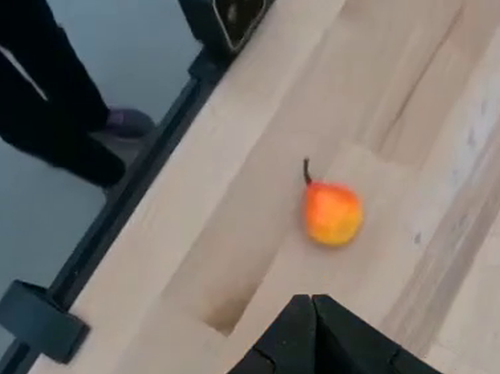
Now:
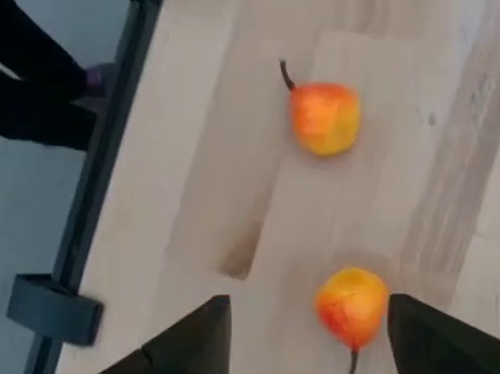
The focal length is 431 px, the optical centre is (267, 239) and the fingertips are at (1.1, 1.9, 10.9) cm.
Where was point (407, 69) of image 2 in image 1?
[405, 192]
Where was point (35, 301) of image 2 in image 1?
[25, 307]
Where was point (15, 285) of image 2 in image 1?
[10, 289]
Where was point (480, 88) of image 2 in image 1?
[461, 222]
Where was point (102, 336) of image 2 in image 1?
[79, 358]
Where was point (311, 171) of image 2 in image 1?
[309, 254]
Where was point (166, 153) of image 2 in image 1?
[186, 208]
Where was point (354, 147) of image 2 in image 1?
[350, 244]
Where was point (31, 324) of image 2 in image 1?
[14, 328]
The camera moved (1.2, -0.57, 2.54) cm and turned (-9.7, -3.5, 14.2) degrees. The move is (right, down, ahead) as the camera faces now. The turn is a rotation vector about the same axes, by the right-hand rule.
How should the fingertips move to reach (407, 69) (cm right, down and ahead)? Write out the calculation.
In image 1: (405, 192)
Lens distortion: small
With the camera's turn undone = (405, 192) rotated by (9.7, 3.5, -14.2) degrees = (415, 76)
Disparity in x = 415 − 407 = 8 px, too small to triangulate
Estimated depth ≈ 19.9 cm
Right of the camera = (x − centre x) × depth ÷ focal length = (407 − 267) × 19.9 ÷ 431 = 6.5 cm
Down from the camera = (y − centre y) × depth ÷ focal length = (69 − 239) × 19.9 ÷ 431 = -7.8 cm
Offset = (right, down, depth) − fingertips = (6.5, -7.8, 19.9) − (1.1, 1.9, 10.9) = (5.4, -9.7, 9.0) cm
Between the fingers? no
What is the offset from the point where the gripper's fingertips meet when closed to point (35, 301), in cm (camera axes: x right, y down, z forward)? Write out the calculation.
In image 1: (25, 307)
Lens distortion: small
With the camera's turn undone = (25, 307) rotated by (9.7, 3.5, -14.2) degrees = (77, 284)
Disparity in x = 77 − 35 = 42 px
Pixels from centre = 77 − 267 = -190 px
Depth = (focal length × move right − pixels from centre × move ahead) ÷ disparity = (431 × 1.2 − (-190) × 2.54) ÷ 42 = (517.2 − (-482.6)) ÷ 42 = 999.8 ÷ 42 = 23.8 cm
Right of the camera = (x − centre x) × depth ÷ focal length = (35 − 267) × 23.8 ÷ 431 = -12.8 cm
Down from the camera = (y − centre y) × depth ÷ focal length = (301 − 239) × 23.8 ÷ 431 = 3.4 cm
Offset = (right, down, depth) − fingertips = (-12.8, 3.4, 23.8) − (1.1, 1.9, 10.9) = (-13.9, 1.5, 12.9) cm
Between the fingers? no
